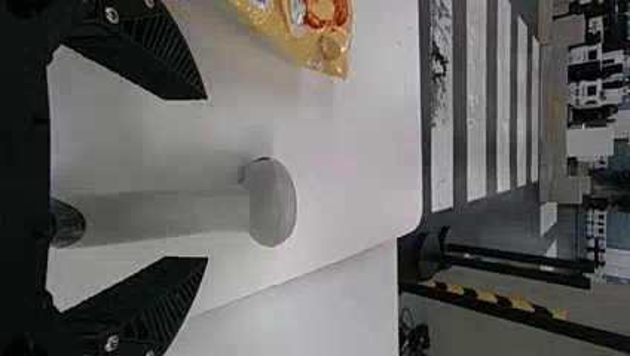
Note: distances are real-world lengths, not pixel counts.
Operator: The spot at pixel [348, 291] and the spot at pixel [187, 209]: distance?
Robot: 11.7 inches or so.
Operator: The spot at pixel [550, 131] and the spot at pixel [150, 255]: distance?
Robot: 270.1 inches or so.
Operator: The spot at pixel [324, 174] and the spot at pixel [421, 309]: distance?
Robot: 85.2 inches or so.
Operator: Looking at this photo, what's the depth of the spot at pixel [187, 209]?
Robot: The camera is 7.9 inches from the spot at pixel [187, 209].
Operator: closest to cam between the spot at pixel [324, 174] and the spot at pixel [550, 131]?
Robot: The closer one is the spot at pixel [324, 174].
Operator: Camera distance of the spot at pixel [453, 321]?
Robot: The spot at pixel [453, 321] sits about 83.7 inches away.
